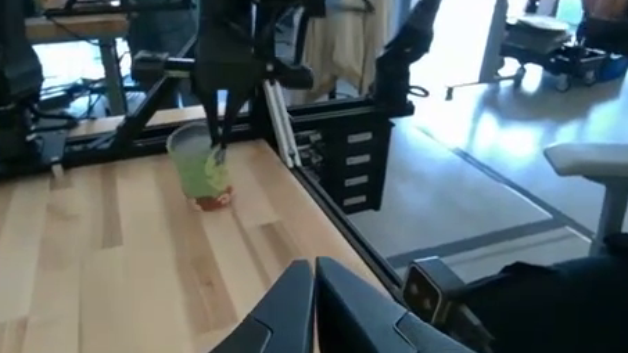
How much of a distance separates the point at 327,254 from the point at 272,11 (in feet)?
0.798

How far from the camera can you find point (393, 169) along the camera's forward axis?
248.6 centimetres

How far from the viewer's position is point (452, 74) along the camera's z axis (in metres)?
3.813

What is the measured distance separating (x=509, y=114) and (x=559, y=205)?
1239 millimetres

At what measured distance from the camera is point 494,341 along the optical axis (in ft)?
1.077

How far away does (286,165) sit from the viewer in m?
0.641

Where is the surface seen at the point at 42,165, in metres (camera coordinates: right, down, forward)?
(-0.372, -0.016, 0.580)

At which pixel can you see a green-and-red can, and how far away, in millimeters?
(198, 170), 516 millimeters

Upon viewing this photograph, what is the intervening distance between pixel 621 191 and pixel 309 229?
0.578 meters

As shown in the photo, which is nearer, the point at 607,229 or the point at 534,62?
the point at 607,229

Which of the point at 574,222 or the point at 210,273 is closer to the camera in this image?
the point at 210,273

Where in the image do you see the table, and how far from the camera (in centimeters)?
[100,238], 47.1 centimeters

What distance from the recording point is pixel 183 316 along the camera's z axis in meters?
0.381

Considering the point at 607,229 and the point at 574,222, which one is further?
the point at 574,222

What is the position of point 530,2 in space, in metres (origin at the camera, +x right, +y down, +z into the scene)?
(1.782, -1.448, 3.991)

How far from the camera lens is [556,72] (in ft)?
12.533

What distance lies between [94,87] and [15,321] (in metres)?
2.538

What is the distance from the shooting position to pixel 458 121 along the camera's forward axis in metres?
3.151

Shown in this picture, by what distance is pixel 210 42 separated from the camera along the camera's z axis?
0.405 m
